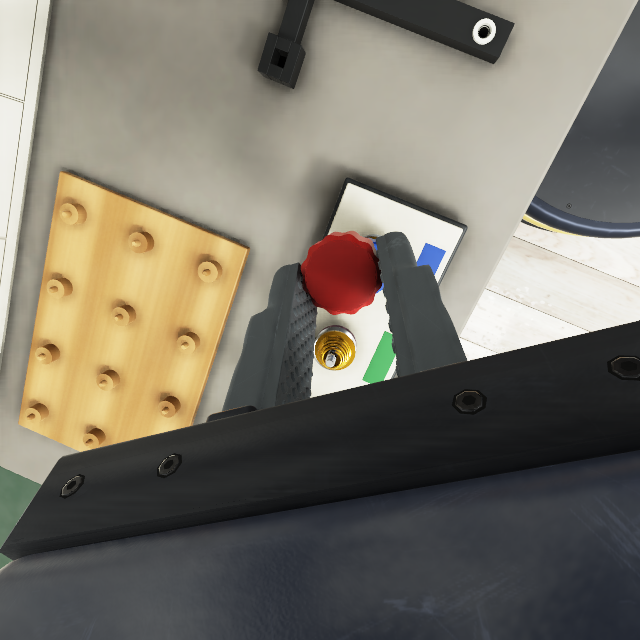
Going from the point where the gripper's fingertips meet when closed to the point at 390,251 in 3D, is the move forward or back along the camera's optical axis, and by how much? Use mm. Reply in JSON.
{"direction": "back", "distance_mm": 23}

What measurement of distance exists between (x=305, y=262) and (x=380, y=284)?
0.089 feet

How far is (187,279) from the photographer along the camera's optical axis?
0.31m

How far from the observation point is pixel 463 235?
26.2cm

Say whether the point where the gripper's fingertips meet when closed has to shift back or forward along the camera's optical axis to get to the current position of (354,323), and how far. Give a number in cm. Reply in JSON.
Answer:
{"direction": "forward", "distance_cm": 12.9}

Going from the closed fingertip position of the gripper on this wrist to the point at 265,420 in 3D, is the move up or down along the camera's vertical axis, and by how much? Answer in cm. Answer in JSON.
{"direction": "down", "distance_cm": 3.5}

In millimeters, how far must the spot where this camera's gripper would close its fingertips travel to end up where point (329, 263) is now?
15

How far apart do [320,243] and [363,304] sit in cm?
2.6

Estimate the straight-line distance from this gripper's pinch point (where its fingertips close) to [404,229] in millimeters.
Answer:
122

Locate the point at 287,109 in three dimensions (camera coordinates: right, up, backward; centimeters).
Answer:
(-2.2, 13.9, -27.4)

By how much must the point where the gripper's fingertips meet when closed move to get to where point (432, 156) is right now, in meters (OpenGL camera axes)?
(0.064, 0.088, -0.113)

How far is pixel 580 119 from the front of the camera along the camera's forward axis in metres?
0.70

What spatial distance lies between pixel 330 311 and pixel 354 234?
2.8cm

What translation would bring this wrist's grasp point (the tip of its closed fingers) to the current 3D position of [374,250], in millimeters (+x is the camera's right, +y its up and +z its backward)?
(10, 7, 7)

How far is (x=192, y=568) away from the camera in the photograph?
53 millimetres

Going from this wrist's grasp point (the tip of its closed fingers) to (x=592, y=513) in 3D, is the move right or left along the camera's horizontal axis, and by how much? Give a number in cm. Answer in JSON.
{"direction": "right", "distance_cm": 1.8}

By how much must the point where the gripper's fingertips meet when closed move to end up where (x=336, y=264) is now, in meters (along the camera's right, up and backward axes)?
(-0.004, 0.001, 0.014)

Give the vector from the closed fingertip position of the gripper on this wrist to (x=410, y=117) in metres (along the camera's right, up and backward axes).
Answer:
(0.048, 0.111, -0.109)

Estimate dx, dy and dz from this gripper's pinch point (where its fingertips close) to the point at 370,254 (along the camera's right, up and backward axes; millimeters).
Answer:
(8, 4, 16)

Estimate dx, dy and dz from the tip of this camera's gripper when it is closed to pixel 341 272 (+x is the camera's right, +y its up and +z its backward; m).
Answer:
(-0.002, -0.002, 0.013)
